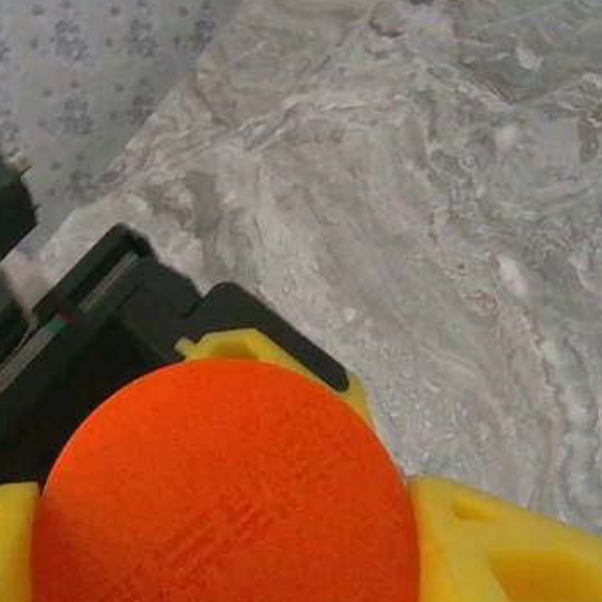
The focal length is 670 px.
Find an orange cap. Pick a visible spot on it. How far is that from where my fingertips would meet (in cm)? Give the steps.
Where the fingertips would meet: at (223, 520), depth ≈ 9.3 cm
Orange cap: at (226, 527), depth ≈ 7.9 cm
Forward = object depth − fingertip depth = 7.9 − 9.3 = -1.4 cm
Right of the fingertips ≈ 0.0 cm
Down from the fingertips ≈ -0.5 cm
Distance = √(forward² + right² + down²) = √((-1.4)² + 0.0² + (-0.5)²) = 1.5 cm
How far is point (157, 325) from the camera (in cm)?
16.0
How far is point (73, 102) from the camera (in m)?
0.755
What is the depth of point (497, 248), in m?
0.450
